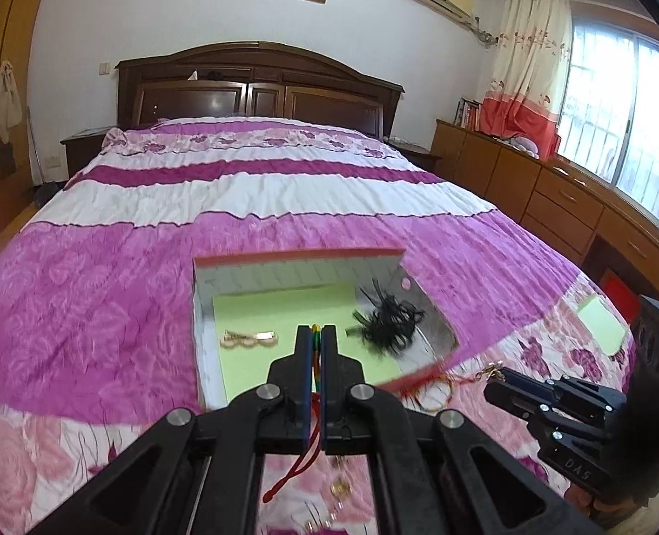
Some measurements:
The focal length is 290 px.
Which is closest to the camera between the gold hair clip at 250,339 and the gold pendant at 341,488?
Between the gold hair clip at 250,339 and the gold pendant at 341,488, the lens is nearest to the gold pendant.

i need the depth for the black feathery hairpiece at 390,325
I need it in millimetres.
The z-distance from the camera to the black feathery hairpiece at 390,325 is 331 millimetres.

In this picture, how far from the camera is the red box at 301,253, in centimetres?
The red box at 301,253 has a depth from the camera of 32.8 centimetres.

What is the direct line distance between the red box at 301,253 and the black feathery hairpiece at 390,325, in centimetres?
The distance of the red box at 301,253 from the black feathery hairpiece at 390,325 is about 13.5 centimetres.

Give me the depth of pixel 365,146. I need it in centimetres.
The depth of pixel 365,146 is 148.1 centimetres.

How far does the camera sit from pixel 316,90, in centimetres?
From the viewpoint of this photo, pixel 316,90 is 167.7 centimetres away.

